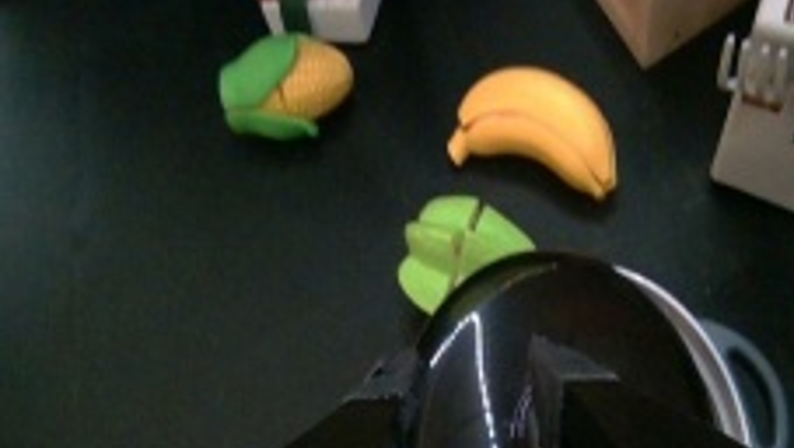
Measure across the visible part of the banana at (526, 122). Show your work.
True size ≈ 8.3 cm
Edge pixels: (458, 105), (614, 144)
Size in pixels = √((614 − 458)² + (144 − 105)²) = 161 px
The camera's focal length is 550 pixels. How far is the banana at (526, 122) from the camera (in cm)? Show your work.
Depth = focal length × true size ÷ size in pixels = 550 × 8.3 ÷ 161 = 28.4 cm
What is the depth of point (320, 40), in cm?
34.8
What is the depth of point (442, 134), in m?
0.313
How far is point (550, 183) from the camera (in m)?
0.286
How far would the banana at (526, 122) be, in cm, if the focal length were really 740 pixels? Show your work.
Depth = focal length × true size ÷ size in pixels = 740 × 8.3 ÷ 161 = 38.1 cm
